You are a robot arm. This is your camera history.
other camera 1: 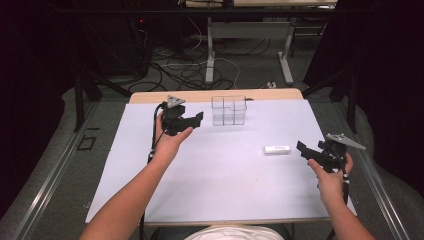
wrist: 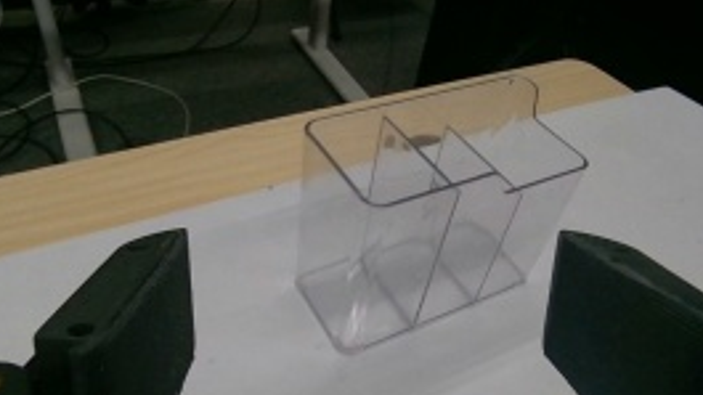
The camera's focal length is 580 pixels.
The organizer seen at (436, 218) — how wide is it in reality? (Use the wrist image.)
14.5 centimetres
